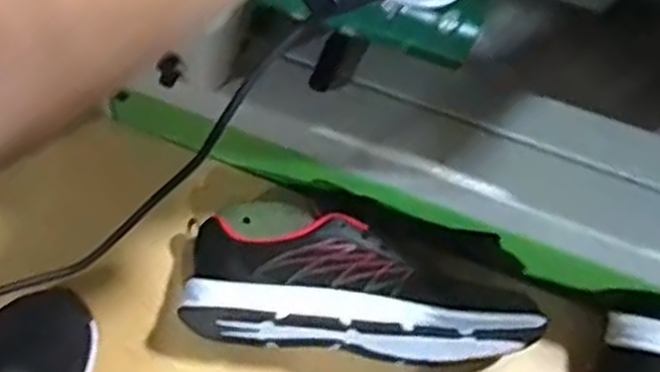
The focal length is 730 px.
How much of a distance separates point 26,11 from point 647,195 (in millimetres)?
480

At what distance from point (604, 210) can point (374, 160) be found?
16.6cm

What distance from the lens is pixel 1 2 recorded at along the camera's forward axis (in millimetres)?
202

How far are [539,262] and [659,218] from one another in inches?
3.59

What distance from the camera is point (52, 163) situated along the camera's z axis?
0.621 meters

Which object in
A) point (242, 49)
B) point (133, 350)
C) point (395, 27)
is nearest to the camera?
point (395, 27)

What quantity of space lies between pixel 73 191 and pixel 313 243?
22.6cm

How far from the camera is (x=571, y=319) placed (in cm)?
65.7

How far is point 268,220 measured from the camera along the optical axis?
1.962 feet

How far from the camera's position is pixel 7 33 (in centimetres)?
20.9

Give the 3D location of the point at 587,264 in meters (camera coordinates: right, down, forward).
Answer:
(0.184, 0.056, 0.602)

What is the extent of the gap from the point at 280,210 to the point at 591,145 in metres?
0.232

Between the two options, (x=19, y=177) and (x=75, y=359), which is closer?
(x=75, y=359)

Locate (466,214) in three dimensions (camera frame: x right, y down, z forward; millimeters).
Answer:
(96, 19, 581)

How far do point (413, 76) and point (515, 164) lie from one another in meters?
0.098

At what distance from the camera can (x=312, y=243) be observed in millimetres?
573

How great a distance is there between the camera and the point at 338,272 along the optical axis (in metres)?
0.558

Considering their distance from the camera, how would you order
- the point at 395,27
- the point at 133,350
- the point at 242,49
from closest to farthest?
the point at 395,27
the point at 242,49
the point at 133,350

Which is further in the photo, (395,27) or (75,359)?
(75,359)

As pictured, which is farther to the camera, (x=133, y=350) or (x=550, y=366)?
(x=550, y=366)

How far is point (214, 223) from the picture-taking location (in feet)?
1.936

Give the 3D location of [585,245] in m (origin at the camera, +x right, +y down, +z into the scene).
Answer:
(0.177, 0.040, 0.579)

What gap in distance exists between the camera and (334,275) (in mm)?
555
